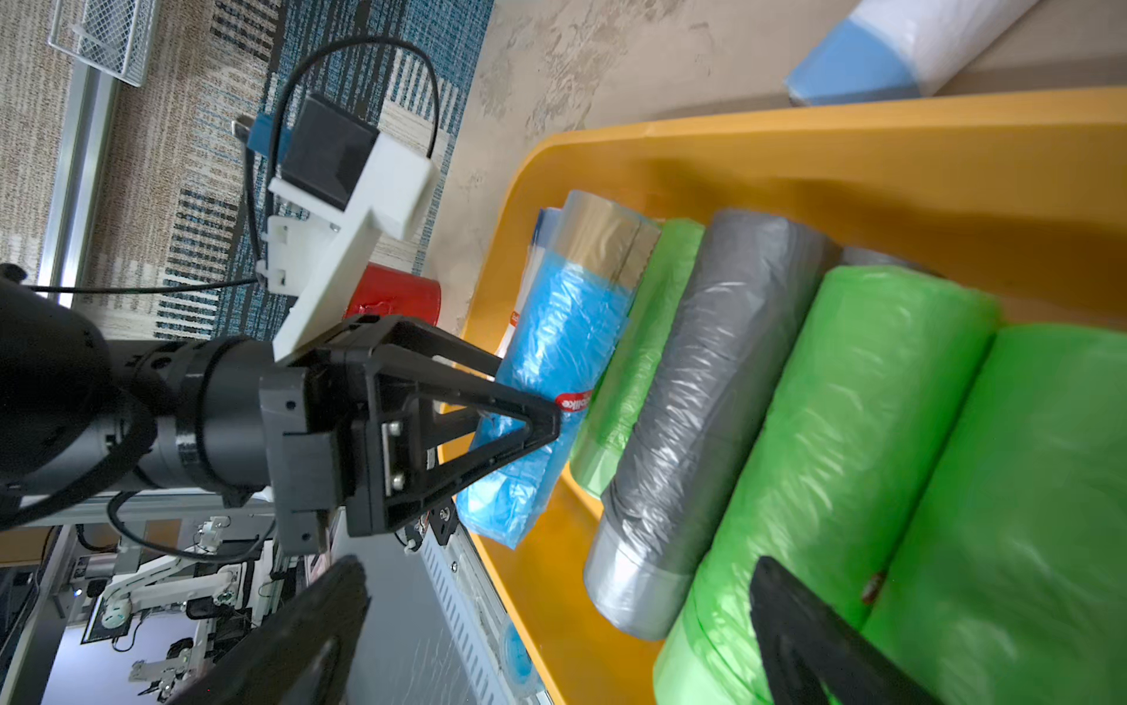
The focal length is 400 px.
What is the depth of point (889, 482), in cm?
10.1
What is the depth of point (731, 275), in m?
0.136
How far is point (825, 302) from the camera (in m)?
0.119
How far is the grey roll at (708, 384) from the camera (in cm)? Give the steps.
Actual size ≈ 14.8 cm
Edge pixels: (604, 616), (784, 218)
Size in the image = √((784 − 604)² + (616 − 218)²) = 437 px
Depth = focal length × actual size / size in the image = 400 × 14.8 / 437 = 13.5 cm
